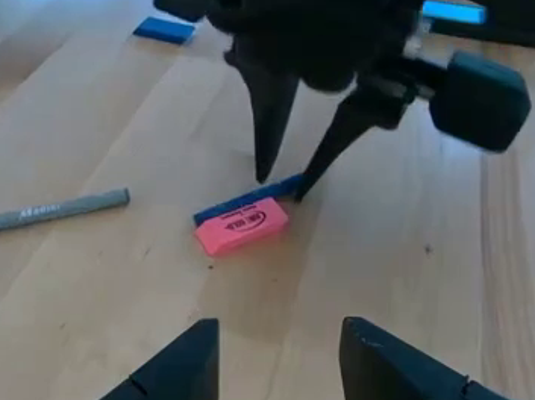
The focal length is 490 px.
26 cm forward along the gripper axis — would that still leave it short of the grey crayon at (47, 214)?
Nope
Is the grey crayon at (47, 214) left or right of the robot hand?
left
